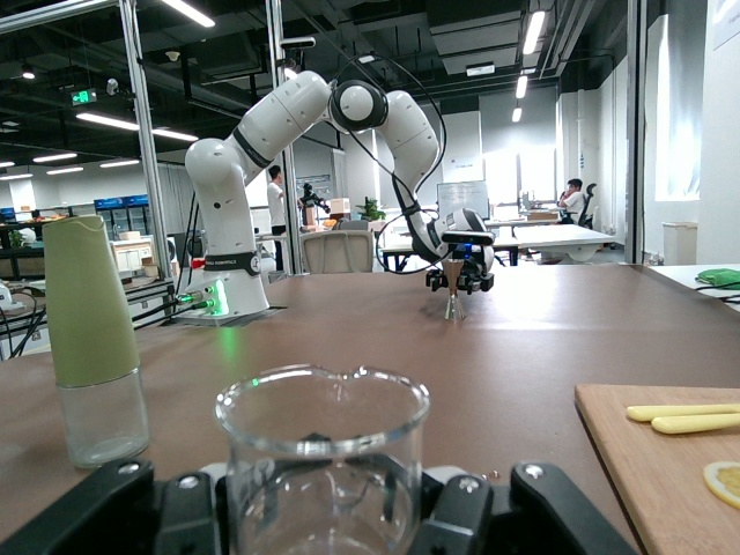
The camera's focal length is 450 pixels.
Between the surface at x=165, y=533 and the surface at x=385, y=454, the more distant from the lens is the surface at x=385, y=454.
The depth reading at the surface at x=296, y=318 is one hundred centimetres.
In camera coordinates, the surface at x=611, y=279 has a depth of one hundred nineteen centimetres.
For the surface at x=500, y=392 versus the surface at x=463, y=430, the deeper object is the surface at x=500, y=392.
